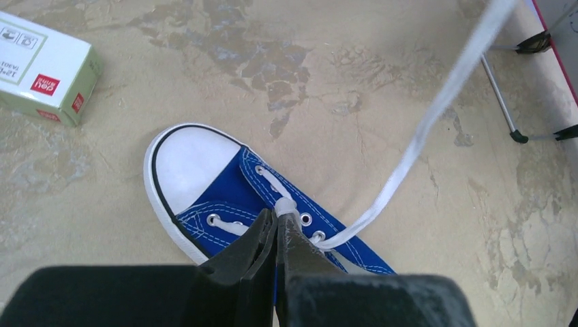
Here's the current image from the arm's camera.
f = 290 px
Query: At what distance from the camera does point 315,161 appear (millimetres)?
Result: 288 mm
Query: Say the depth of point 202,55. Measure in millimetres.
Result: 279 mm
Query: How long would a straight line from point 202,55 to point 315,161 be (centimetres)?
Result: 14.9 cm
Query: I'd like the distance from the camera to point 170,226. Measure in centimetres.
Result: 20.5 cm
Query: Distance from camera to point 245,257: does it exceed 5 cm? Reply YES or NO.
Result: YES
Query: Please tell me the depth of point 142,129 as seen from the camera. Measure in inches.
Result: 9.5 in
